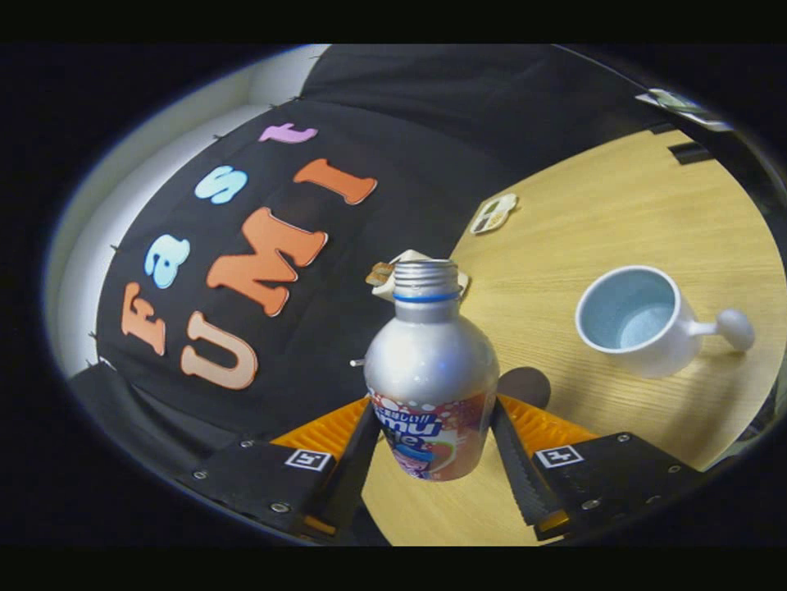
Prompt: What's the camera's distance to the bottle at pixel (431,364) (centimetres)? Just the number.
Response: 10.0

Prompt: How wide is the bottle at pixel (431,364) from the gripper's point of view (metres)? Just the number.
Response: 0.058

